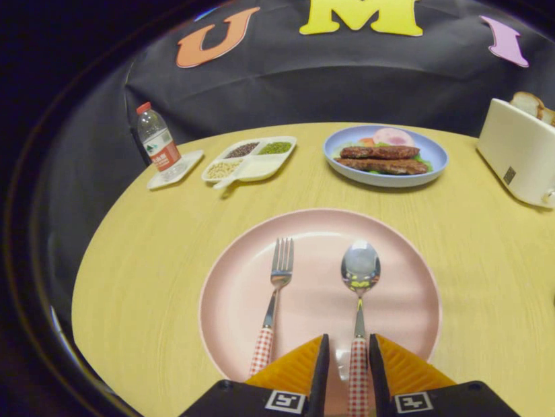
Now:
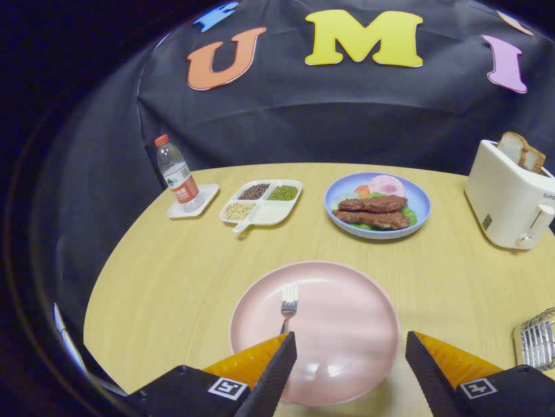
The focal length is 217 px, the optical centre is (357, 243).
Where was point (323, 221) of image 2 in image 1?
[323, 171]
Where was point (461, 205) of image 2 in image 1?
[476, 162]
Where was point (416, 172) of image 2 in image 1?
[423, 130]
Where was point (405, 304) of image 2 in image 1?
[434, 262]
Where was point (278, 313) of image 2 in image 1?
[266, 280]
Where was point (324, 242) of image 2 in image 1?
[325, 192]
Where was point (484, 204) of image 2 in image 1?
[503, 158]
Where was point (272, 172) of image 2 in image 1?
[263, 132]
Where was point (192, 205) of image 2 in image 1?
[173, 172]
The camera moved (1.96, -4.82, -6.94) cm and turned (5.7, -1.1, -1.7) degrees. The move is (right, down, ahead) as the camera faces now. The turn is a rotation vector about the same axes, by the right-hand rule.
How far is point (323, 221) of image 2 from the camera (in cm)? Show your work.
In image 1: (323, 171)
Lens distortion: too large to triangulate
Depth ≈ 40.1 cm
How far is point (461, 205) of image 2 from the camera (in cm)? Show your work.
In image 1: (476, 162)
Lens distortion: too large to triangulate
Depth ≈ 46.1 cm
